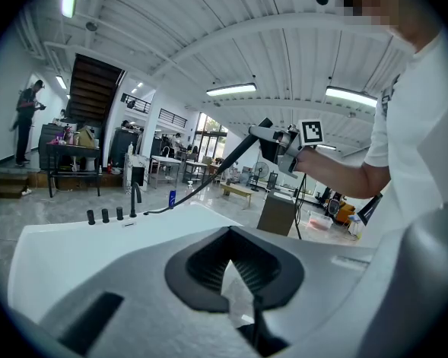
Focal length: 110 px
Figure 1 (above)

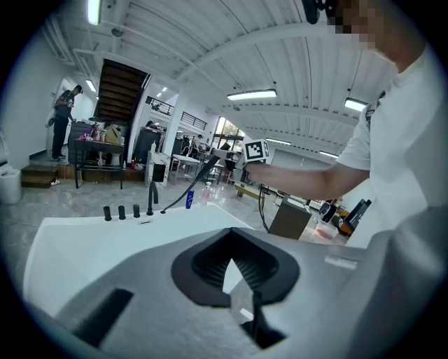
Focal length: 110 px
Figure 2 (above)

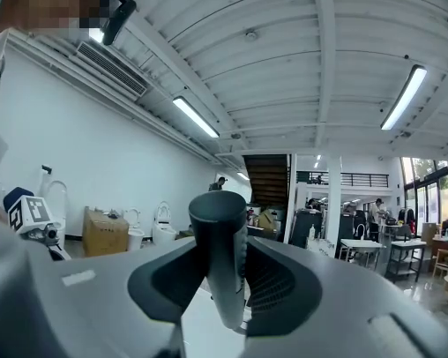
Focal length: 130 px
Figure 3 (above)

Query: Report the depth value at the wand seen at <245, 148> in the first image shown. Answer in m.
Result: 0.31 m
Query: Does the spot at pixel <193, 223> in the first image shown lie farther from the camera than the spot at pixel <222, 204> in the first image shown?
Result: no
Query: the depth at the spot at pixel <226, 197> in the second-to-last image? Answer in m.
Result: 3.19 m
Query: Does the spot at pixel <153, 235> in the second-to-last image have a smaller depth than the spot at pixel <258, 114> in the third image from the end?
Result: yes
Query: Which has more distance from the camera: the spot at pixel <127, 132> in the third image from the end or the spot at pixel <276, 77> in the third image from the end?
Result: the spot at pixel <127, 132> in the third image from the end
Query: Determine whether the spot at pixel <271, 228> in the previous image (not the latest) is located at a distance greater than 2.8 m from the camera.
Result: no
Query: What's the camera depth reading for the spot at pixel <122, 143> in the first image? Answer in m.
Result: 2.12 m
